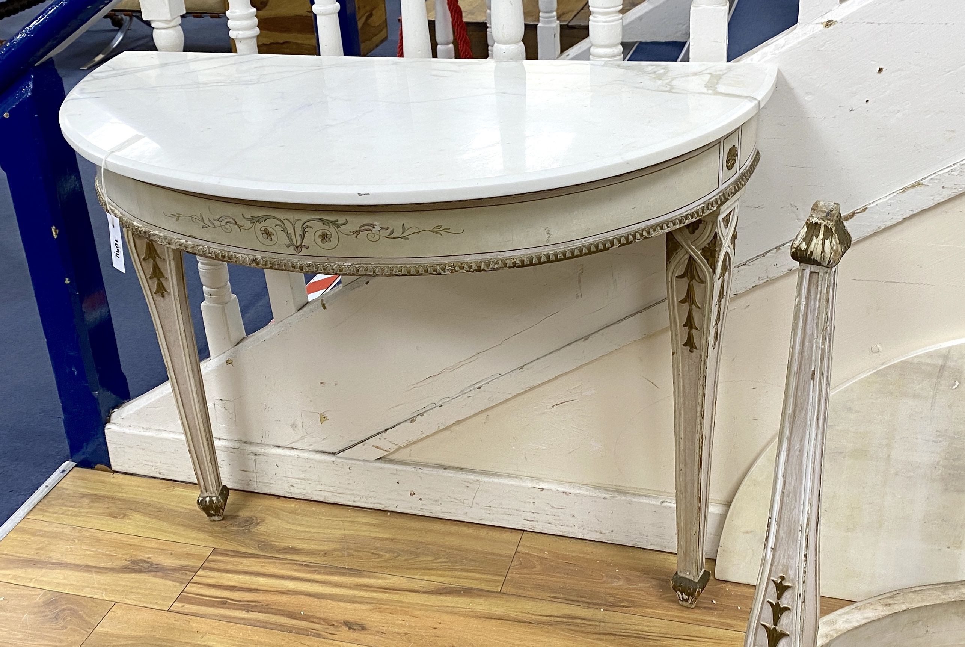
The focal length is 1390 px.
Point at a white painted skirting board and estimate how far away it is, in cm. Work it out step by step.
Pixel: (420, 492)
Endpoints: (111, 448), (719, 530)
Apparent size = √((719 − 111)² + (530 − 448)²) = 614 px
Physical size ≈ 118.7 cm
Depth = focal length × physical size ÷ apparent size = 1390 × 118.7 ÷ 614 = 268.7 cm
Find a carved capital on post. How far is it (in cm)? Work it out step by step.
Pixel: (821, 236)
Endpoints: (811, 263), (836, 202)
Apparent size = √((836 − 811)² + (263 − 202)²) = 66 px
Physical size ≈ 7.9 cm
Depth = focal length × physical size ÷ apparent size = 1390 × 7.9 ÷ 66 = 166.4 cm
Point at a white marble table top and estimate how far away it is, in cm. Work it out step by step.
Pixel: (398, 124)
Endpoints: (65, 129), (769, 95)
Apparent size = √((769 − 65)² + (129 − 95)²) = 705 px
Physical size ≈ 102.2 cm
Depth = focal length × physical size ÷ apparent size = 1390 × 102.2 ÷ 705 = 201.5 cm
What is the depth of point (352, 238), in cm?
188.0
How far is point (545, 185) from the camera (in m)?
1.81
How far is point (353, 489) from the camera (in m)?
2.74
